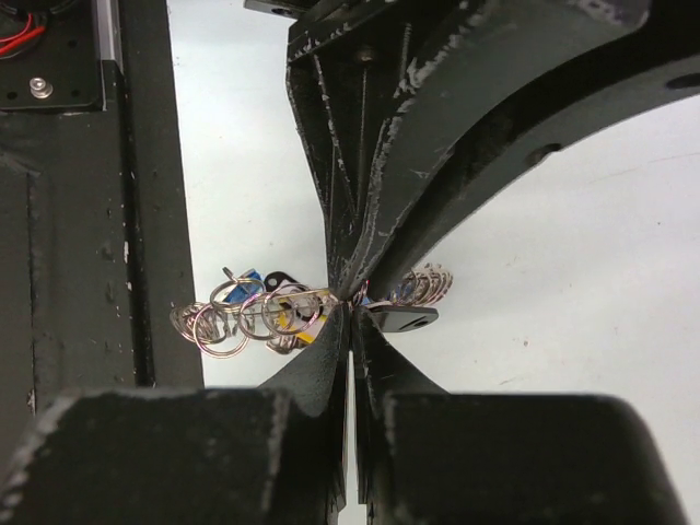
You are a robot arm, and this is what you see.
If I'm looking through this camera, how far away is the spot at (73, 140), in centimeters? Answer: about 30.7 centimeters
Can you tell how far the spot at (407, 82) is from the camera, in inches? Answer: about 3.1 inches
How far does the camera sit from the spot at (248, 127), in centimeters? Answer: about 33.7 centimeters
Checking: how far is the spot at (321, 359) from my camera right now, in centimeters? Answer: about 9.5 centimeters
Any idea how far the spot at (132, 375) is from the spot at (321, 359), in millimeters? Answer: about 247 millimeters
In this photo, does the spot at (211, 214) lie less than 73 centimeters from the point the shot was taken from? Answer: yes
